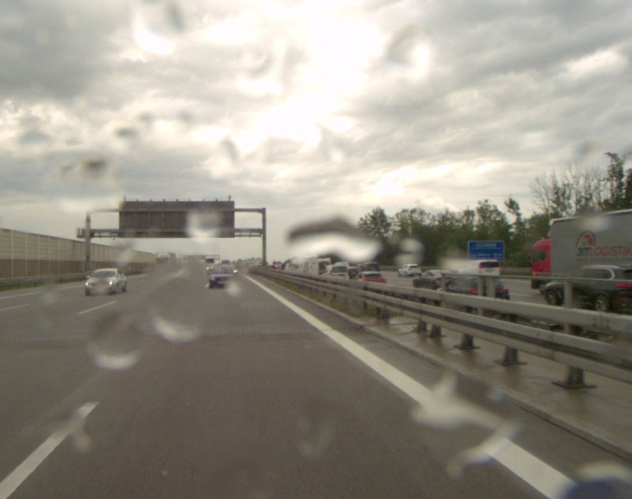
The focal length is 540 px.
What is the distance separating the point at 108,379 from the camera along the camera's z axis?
24.7 ft

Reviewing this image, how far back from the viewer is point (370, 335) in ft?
37.4

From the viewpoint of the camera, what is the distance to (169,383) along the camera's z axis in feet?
23.7

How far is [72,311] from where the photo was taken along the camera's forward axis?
1866 centimetres

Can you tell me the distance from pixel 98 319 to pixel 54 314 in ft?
10.9

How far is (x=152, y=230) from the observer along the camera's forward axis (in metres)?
76.5

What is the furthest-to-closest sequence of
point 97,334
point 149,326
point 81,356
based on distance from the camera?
point 149,326 → point 97,334 → point 81,356

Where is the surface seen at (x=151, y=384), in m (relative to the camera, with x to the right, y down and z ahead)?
(-2.37, 1.89, 7.23)

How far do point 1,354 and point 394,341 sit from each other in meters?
7.60

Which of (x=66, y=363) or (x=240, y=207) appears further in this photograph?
(x=240, y=207)

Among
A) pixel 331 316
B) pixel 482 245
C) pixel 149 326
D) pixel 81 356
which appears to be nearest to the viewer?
pixel 81 356

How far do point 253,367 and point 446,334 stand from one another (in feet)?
10.0

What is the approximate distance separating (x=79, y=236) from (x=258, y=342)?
71.4m

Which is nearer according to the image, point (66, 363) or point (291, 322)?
point (66, 363)

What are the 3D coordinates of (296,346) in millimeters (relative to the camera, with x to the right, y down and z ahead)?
(-494, 1846, 10220)

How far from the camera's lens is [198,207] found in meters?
77.9

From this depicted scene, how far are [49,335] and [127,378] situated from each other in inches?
245

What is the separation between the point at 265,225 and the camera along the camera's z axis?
79512 mm

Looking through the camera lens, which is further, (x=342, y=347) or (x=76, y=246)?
(x=76, y=246)

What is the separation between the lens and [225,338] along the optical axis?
11.6 metres

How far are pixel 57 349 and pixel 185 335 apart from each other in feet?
9.37

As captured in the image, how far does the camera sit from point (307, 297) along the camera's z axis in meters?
22.0

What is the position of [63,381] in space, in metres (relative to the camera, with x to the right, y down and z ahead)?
(-3.73, 1.93, 7.30)
